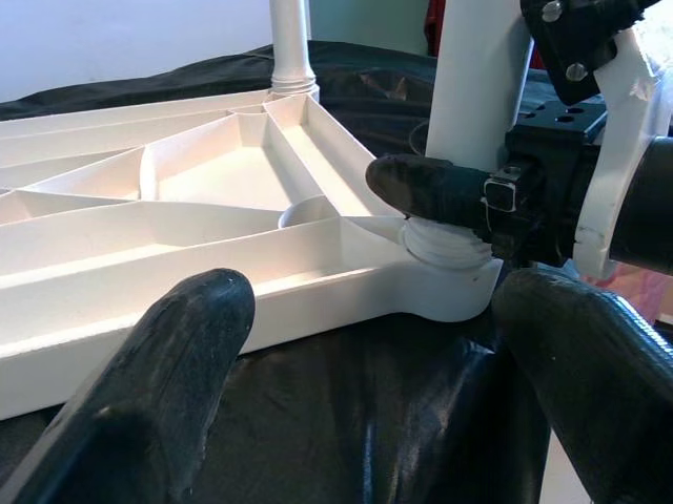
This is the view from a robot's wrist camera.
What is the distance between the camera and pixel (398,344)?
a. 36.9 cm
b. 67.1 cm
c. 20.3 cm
c
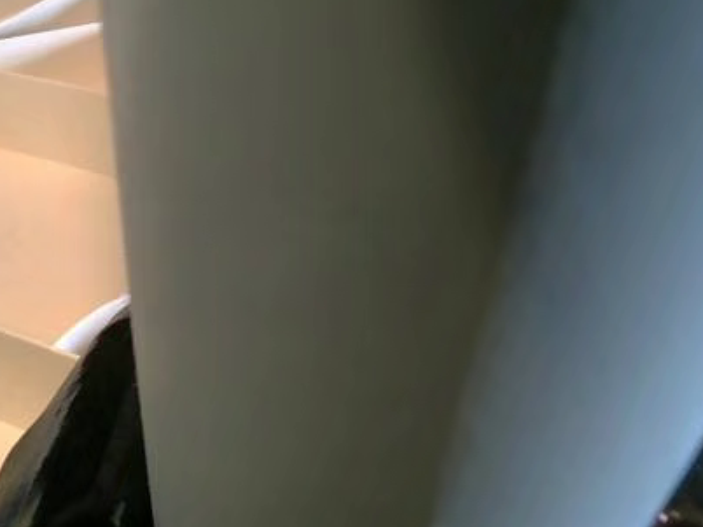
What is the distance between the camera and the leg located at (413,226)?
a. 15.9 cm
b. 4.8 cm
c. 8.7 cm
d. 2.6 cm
b
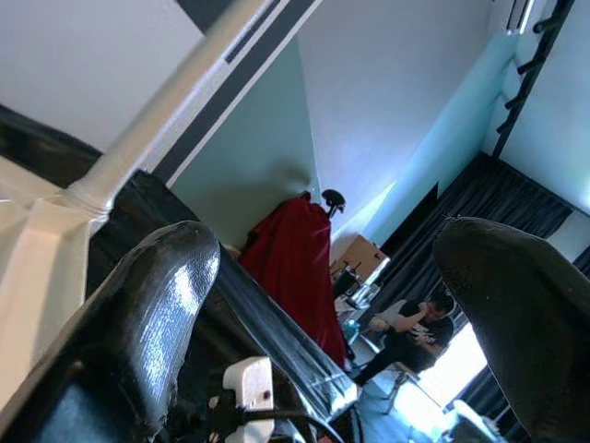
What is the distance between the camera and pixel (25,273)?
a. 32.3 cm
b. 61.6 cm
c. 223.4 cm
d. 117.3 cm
a
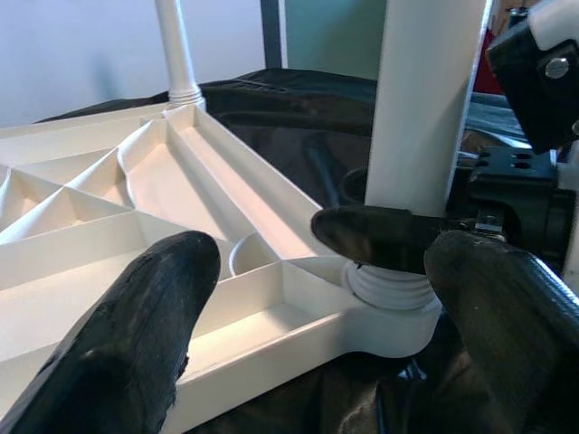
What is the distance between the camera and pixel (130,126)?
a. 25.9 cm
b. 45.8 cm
b
